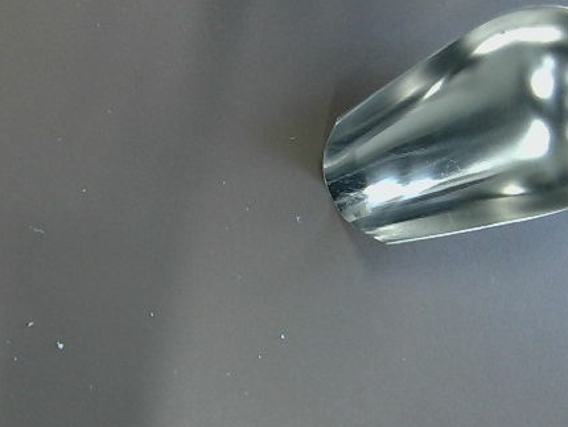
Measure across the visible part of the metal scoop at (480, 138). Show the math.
Real span: about 9.5 cm
Endpoints: (460, 39), (499, 225)
Span in pixels = sqrt((499 - 460)^2 + (225 - 39)^2) = 190 px
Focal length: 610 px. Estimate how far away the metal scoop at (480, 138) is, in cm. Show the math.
Depth = focal length * real span / span in pixels = 610 * 9.5 / 190 = 30.5 cm
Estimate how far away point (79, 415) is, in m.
0.32
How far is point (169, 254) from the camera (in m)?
0.33
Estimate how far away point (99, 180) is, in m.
0.33
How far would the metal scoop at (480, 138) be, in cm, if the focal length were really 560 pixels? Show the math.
Depth = focal length * real span / span in pixels = 560 * 9.5 / 190 = 28.0 cm
